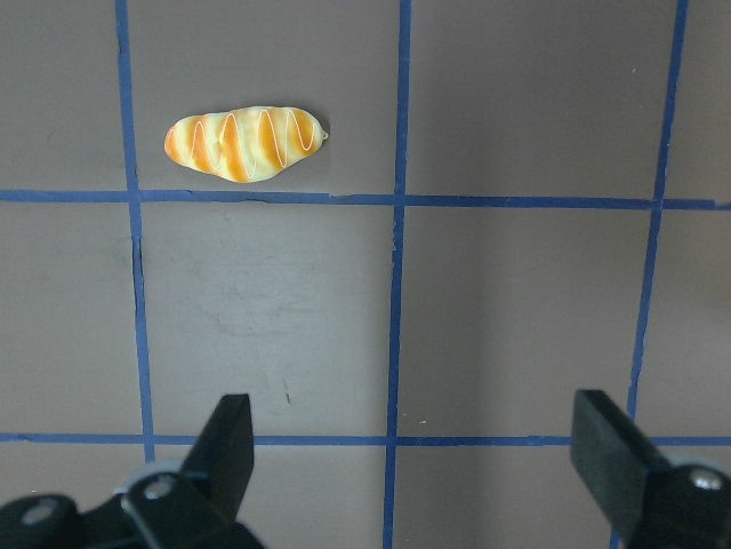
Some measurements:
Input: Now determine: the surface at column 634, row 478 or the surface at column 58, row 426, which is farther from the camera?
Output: I'd go with the surface at column 58, row 426.
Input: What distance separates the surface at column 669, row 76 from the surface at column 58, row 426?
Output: Roughly 26.2 inches.
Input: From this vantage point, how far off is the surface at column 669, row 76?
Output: Close to 18.7 inches.
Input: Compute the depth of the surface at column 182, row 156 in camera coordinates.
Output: Approximately 17.9 inches.
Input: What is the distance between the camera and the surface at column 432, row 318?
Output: Its depth is about 20.3 inches.
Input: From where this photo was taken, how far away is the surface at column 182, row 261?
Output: 19.6 inches from the camera.
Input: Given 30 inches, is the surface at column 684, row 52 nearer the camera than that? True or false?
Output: True
